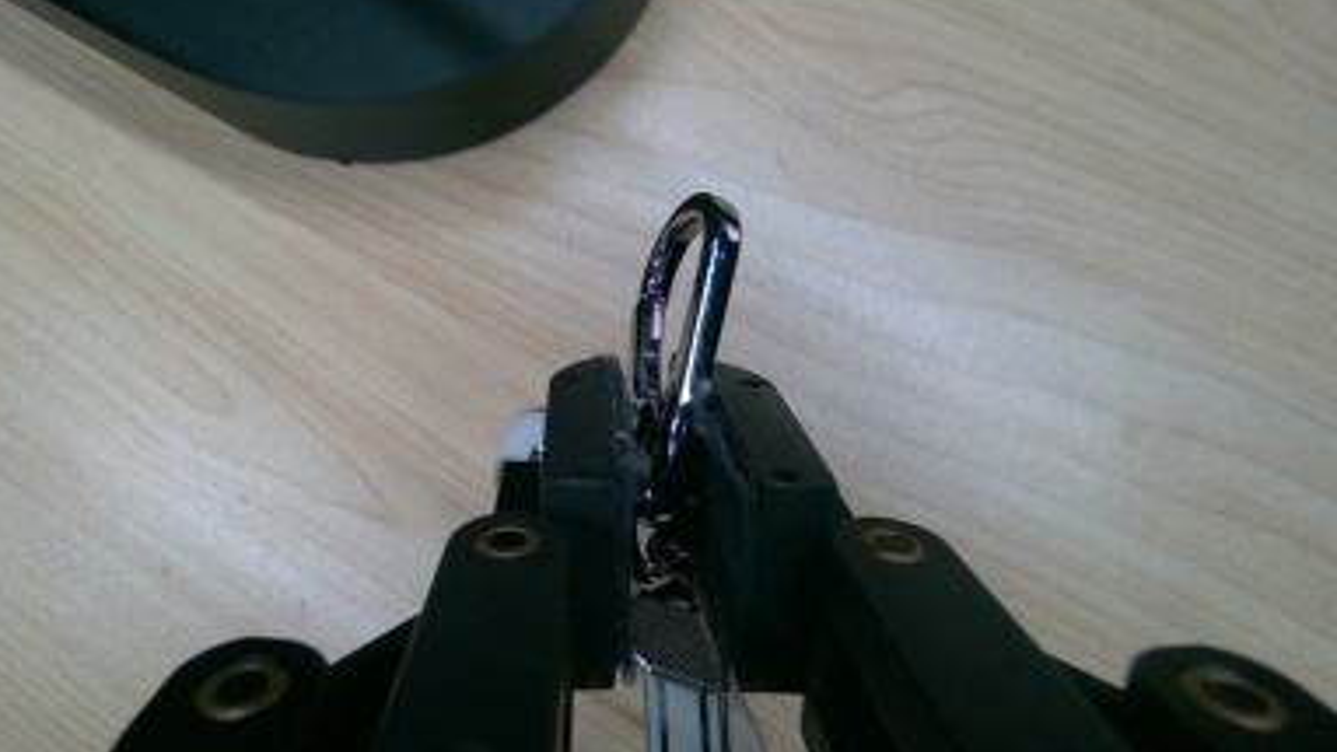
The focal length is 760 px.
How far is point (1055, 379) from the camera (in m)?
0.179
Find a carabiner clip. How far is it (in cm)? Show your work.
Pixel: (705, 215)
Endpoints: (650, 455), (705, 195)
Size in pixels = √((705 - 650)² + (455 - 195)²) = 266 px
Physical size ≈ 3.4 cm
Distance from the camera = focal length · physical size / size in pixels = 760 · 3.4 / 266 = 9.7 cm
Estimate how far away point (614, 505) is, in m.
0.080
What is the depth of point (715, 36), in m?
0.195
